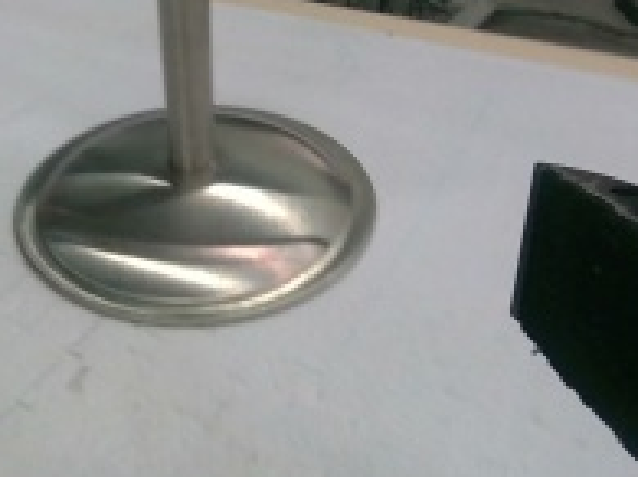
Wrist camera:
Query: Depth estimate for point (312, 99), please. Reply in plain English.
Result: Point (312, 99) sits about 0.365 meters away.
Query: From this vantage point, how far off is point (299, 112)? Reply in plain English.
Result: The depth is 0.354 meters.
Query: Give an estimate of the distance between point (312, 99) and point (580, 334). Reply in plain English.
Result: Close to 0.281 meters.
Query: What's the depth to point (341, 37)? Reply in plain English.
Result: Depth: 0.425 meters.
